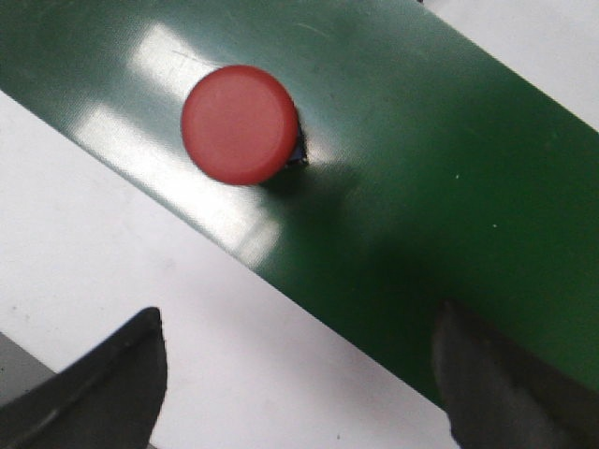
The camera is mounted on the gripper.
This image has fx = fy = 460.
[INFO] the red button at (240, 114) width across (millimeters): 30
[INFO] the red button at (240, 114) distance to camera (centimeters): 12
